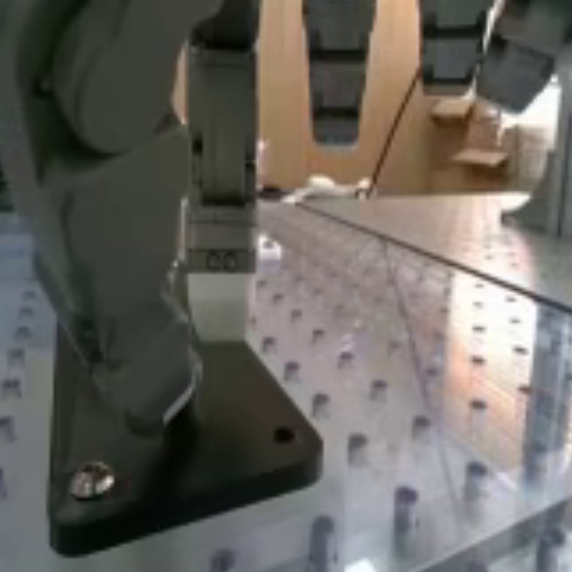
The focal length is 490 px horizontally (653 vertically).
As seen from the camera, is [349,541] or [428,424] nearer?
[349,541]

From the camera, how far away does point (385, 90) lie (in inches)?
123.94

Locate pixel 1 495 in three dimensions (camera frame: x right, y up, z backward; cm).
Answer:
(-7.2, -4.0, -12.7)

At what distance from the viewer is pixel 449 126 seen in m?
3.251

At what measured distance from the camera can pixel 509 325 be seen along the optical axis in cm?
23.7

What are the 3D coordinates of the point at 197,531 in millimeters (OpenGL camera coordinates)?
(-21, -43, -116)

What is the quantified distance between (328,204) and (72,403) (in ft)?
1.496

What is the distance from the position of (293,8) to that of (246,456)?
2898 mm

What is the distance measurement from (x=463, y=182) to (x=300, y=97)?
1.172 m

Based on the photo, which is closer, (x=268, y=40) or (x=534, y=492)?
(x=534, y=492)

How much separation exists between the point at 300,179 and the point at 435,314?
2742 mm

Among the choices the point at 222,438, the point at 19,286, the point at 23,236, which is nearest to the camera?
the point at 222,438

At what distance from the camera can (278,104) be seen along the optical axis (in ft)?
9.186

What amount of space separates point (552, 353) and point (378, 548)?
13.7 centimetres

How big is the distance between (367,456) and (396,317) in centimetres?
11.0

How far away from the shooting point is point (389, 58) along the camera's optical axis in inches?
122.80

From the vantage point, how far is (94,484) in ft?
0.385

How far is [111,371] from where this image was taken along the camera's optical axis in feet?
0.308

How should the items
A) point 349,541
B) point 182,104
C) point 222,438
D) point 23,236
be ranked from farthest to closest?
point 182,104
point 23,236
point 222,438
point 349,541

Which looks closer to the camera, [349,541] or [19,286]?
[349,541]

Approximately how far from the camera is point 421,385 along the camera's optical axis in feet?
0.593

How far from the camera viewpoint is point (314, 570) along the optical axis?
4.19 inches

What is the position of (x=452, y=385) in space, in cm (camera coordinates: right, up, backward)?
(6.3, -2.8, -18.1)
